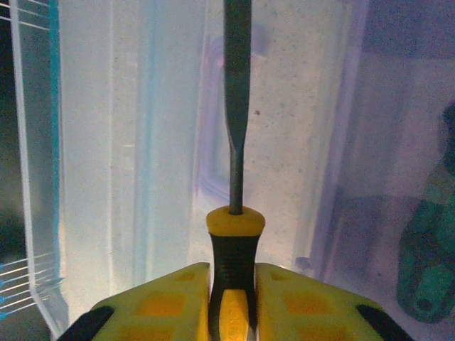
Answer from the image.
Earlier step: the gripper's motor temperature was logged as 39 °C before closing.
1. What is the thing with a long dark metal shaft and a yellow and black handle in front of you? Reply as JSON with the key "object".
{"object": "screwdriver"}
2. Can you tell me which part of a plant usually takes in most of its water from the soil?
A plant's roots usually take in most of its water from the soil.
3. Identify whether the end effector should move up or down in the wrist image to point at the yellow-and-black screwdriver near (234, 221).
Up, toward the yellow-and-black screwdriver near (234, 221).
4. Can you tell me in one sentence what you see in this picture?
A yellow-and-black screwdriver is upright between my yellow gripper fingers, with clear plastic containers behind it and a teal and dark object at the right edge.
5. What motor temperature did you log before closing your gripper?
I logged a motor temperature of 39 °C.
